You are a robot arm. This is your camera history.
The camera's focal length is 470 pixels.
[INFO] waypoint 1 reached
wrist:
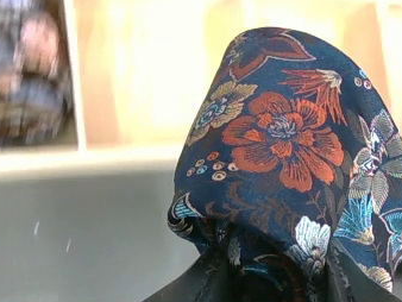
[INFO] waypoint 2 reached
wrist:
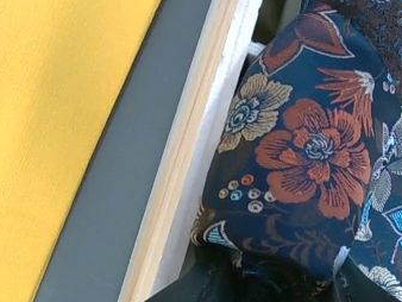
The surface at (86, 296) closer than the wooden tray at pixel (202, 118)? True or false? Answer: False
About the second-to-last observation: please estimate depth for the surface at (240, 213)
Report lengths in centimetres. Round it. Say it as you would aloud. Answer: Eleven centimetres
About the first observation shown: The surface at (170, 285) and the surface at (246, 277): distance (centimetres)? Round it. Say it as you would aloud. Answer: Three centimetres
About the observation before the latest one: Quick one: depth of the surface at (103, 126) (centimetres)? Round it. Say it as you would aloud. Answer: Thirty-two centimetres
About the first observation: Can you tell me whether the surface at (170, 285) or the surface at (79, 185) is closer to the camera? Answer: The surface at (170, 285)
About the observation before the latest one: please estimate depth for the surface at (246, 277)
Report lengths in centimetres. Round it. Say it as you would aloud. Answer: Twelve centimetres
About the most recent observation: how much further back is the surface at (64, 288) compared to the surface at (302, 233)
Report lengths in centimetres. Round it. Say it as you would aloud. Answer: Six centimetres
